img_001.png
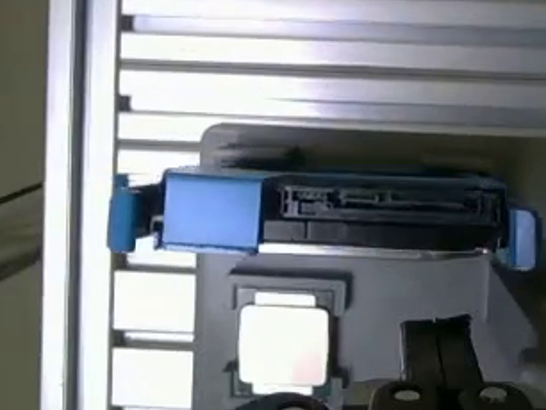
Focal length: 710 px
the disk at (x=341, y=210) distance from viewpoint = 19 centimetres
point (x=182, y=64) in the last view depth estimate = 35 centimetres
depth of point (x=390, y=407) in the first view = 11 centimetres
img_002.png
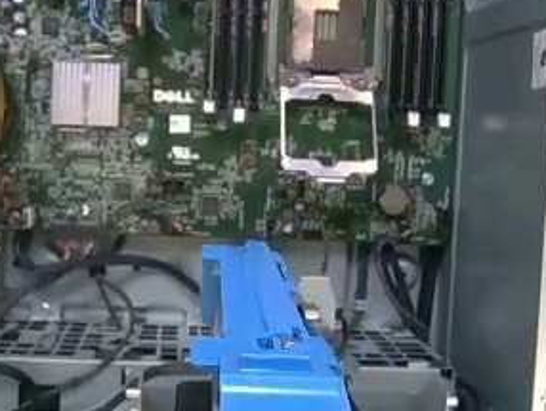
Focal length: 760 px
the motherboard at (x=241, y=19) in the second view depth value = 50 centimetres
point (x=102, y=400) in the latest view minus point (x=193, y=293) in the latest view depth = -10 centimetres
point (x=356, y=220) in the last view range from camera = 53 centimetres
